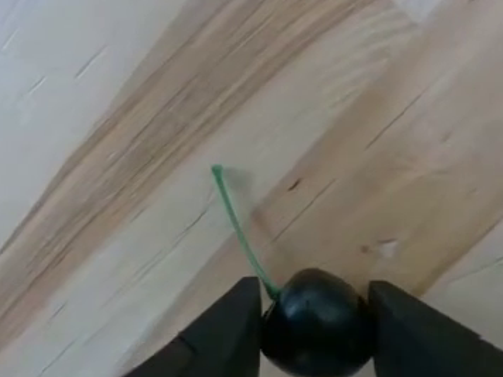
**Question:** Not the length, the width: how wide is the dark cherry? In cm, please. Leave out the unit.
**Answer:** 2.3

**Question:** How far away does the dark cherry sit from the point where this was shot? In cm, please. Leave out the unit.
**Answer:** 9.3

